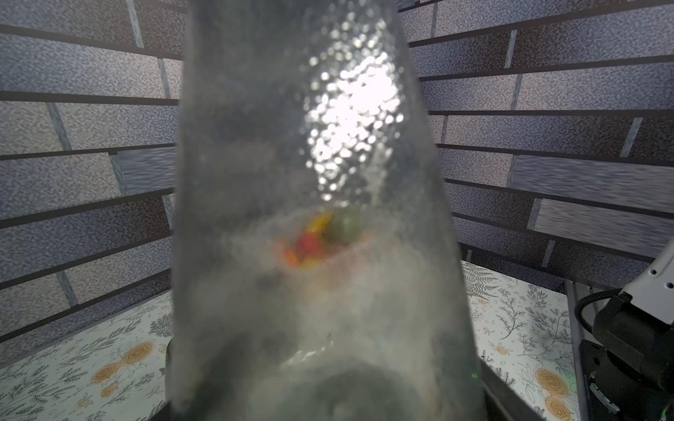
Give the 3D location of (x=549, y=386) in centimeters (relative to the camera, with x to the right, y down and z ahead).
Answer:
(31.3, 24.9, 35.3)

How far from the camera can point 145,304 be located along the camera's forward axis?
19.44 inches

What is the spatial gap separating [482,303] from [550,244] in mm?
254

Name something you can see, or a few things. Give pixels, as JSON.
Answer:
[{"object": "bottle", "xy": [309, 219]}]

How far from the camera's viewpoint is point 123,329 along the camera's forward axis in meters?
0.437

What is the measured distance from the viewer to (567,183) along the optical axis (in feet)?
1.776

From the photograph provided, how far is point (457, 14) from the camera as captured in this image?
1.928 ft

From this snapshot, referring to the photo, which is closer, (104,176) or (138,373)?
(138,373)

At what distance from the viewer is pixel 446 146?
684 mm

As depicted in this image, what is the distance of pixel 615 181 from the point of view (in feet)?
1.620

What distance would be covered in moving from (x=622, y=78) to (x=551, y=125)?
118 mm

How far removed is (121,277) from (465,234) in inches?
34.11

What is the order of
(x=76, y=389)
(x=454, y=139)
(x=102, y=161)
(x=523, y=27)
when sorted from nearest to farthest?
(x=76, y=389), (x=102, y=161), (x=523, y=27), (x=454, y=139)

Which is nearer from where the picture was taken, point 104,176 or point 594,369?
point 594,369

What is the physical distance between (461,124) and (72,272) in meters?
0.918

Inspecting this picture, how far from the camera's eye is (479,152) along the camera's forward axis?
25.05 inches

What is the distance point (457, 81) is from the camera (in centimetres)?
62.5

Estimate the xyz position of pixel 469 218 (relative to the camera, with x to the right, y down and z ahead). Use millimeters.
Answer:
(376, 25, 692)
